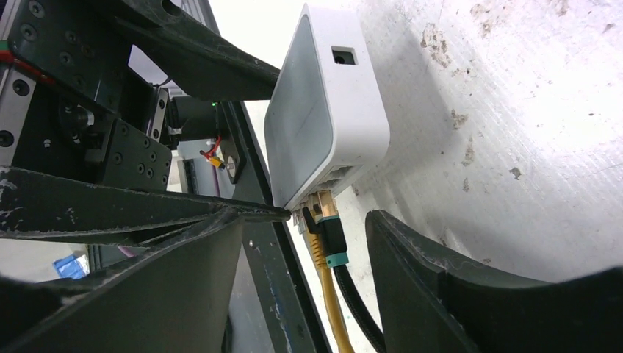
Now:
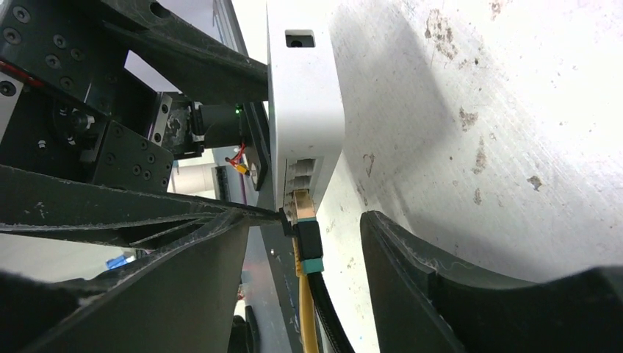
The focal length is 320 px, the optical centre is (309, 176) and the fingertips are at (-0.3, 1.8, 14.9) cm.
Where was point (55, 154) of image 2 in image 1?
[59, 153]
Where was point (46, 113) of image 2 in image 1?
[51, 111]
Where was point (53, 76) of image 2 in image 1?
[67, 74]
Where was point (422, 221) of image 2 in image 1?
[413, 209]
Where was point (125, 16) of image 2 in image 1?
[140, 13]
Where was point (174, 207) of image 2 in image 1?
[194, 207]
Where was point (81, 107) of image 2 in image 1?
[89, 104]
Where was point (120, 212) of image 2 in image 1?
[144, 214]
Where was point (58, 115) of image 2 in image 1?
[64, 113]
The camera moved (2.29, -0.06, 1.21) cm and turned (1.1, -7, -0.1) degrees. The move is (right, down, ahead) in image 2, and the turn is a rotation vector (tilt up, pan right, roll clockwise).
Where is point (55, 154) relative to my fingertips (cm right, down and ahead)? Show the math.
Match in image 1: (59, 153)
Lens distortion: small
Corrected for the turn = (59, 153) rotated by (-1.1, 7, 0.1) degrees = (117, 160)
Disparity in x = 117 − 55 = 62 px
Pixels from centre = 117 − 309 = -192 px
Depth = (focal length × move right − pixels from centre × move ahead) / disparity = (320 × 2.29 − (-192) × 1.21) / 62 = (732.8 − (-232.32)) / 62 = 965.12 / 62 = 15.6 cm
Right of the camera ≈ -12.6 cm
Down from the camera ≈ -1.1 cm
From the fingertips = (right, down, depth) − fingertips = (-12.6, -1.1, 15.6) − (-0.3, 1.8, 14.9) = (-12.3, -2.9, 0.7) cm
Is that point where the fingertips would close? no
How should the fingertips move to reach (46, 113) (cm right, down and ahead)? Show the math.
Match in image 1: (51, 111)
Lens distortion: small
Corrected for the turn = (51, 111) rotated by (-1.1, 7, 0.1) degrees = (111, 122)
Disparity in x = 111 − 46 = 65 px
Pixels from centre = 111 − 309 = -198 px
Depth = (focal length × move right − pixels from centre × move ahead) / disparity = (320 × 2.29 − (-198) × 1.21) / 65 = (732.8 − (-239.58)) / 65 = 972.38 / 65 = 15.0 cm
Right of the camera ≈ -12.5 cm
Down from the camera ≈ -3.0 cm
From the fingertips = (right, down, depth) − fingertips = (-12.5, -3.0, 15.0) − (-0.3, 1.8, 14.9) = (-12.2, -4.8, 0.1) cm
Is that point where the fingertips would close? no
